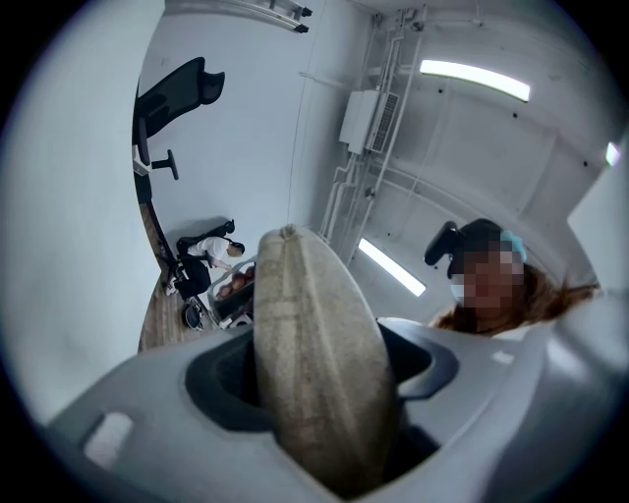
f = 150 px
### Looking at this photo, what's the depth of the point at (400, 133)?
About 176.2 cm.

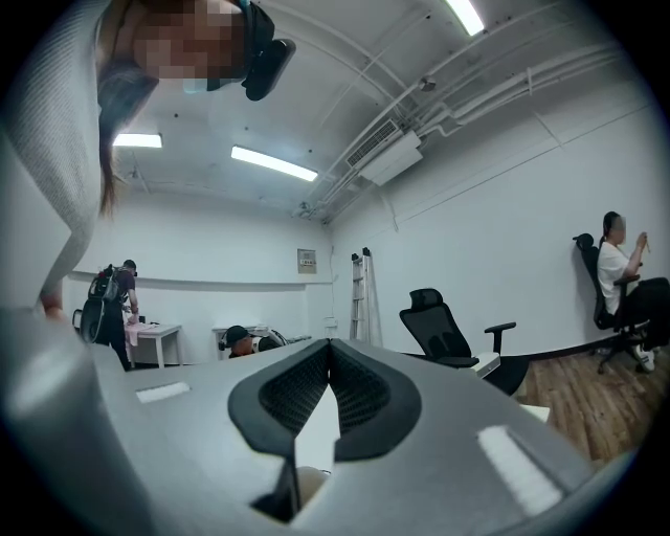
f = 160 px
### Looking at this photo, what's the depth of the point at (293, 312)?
About 283.4 cm.

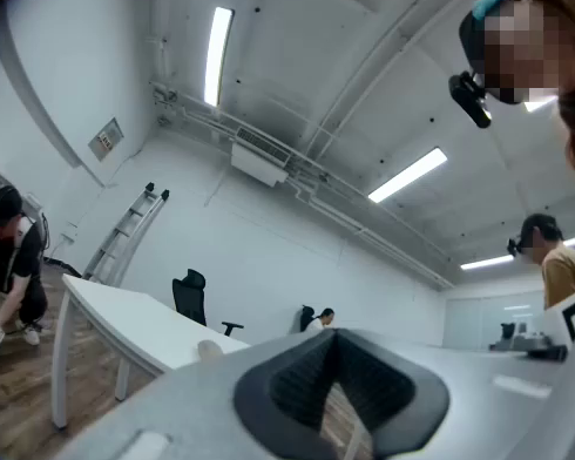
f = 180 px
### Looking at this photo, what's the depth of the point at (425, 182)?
About 236.3 cm.

